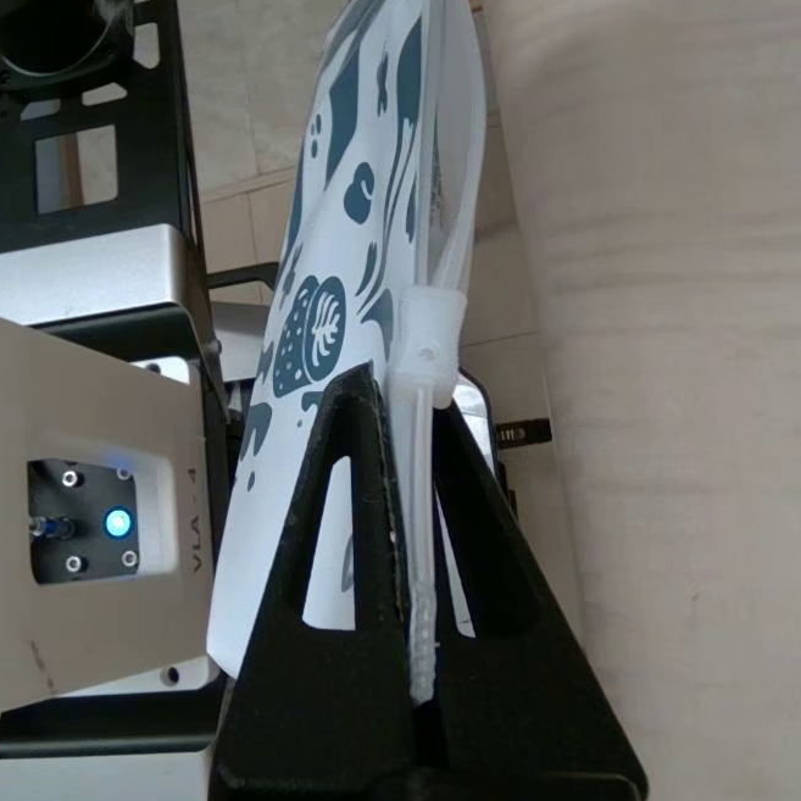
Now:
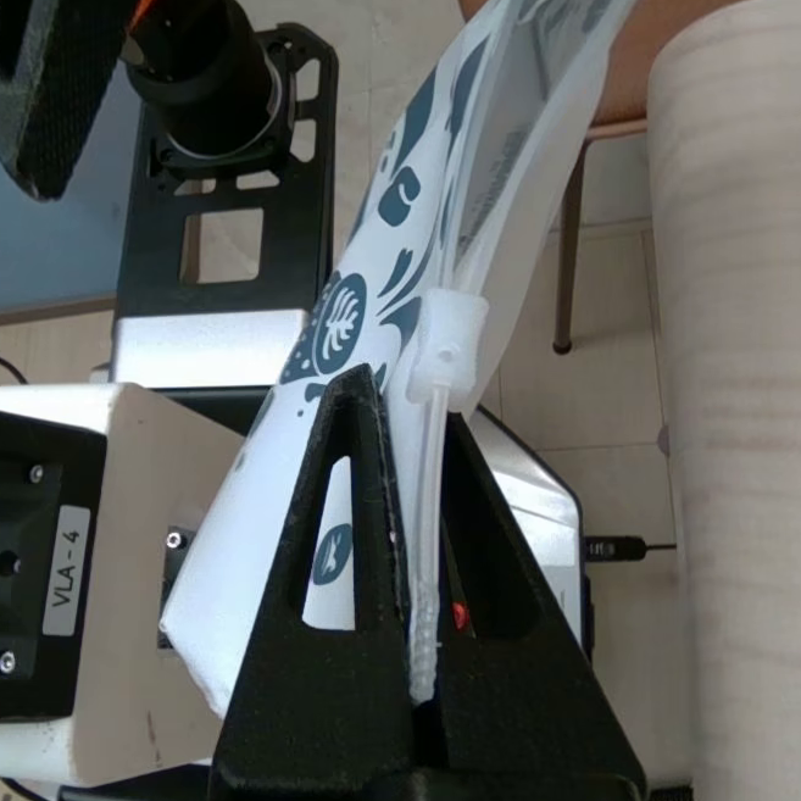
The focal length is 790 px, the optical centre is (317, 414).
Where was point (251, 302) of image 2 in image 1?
[113, 224]
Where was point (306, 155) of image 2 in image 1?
[151, 61]
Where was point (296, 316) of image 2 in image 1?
[162, 232]
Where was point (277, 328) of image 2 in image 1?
[141, 245]
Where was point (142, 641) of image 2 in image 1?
[14, 569]
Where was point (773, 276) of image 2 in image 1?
[602, 112]
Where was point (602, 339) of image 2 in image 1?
[497, 231]
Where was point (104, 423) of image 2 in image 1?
out of view
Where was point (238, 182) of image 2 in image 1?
[84, 98]
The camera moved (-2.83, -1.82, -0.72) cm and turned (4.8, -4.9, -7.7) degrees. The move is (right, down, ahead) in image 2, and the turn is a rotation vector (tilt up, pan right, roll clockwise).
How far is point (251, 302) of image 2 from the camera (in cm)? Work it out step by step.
Same point in image 1: (113, 224)
Lens distortion: small
Without the rotation = (113, 224) rotated by (-4.8, 4.9, 7.7) degrees = (208, 275)
Disparity in x = 208 - 251 = -43 px
Pixels from centre = 208 - 317 = -109 px
Depth = (focal length · move right - pixels from centre · move ahead) / disparity = (790 · (-2.83) - (-109) · (-0.72)) / (-43) = (-2235.7 - 78.48) / (-43) = -2314.18 / (-43) = 53.8 cm
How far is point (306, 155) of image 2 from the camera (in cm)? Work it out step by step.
Same point in image 1: (151, 61)
Lens distortion: small
Without the rotation = (151, 61) rotated by (-4.8, 4.9, 7.7) degrees = (267, 128)
Disparity in x = 267 - 306 = -39 px
Pixels from centre = 267 - 317 = -50 px
Depth = (focal length · move right - pixels from centre · move ahead) / disparity = (790 · (-2.83) - (-50) · (-0.72)) / (-39) = (-2235.7 - 36) / (-39) = -2271.7 / (-39) = 58.2 cm
